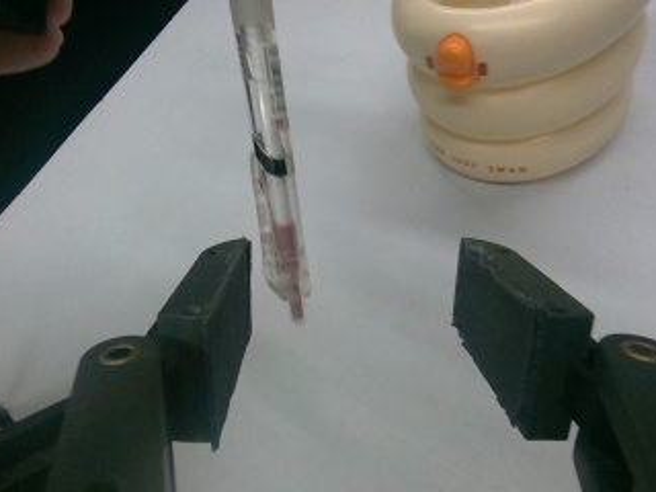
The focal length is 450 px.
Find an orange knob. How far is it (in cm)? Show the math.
Position in the image: (456, 66)
Opposite edges: (449, 38), (462, 89)
Apparent size = √((462 − 449)² + (89 − 38)²) = 53 px
Actual size ≈ 2.0 cm
Distance from the camera = focal length × actual size ÷ apparent size = 450 × 2.0 ÷ 53 = 17.0 cm
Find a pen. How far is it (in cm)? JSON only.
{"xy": [271, 162], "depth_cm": 13.3}
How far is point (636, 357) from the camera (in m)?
0.066
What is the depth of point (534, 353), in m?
0.073
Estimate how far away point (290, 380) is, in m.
0.226
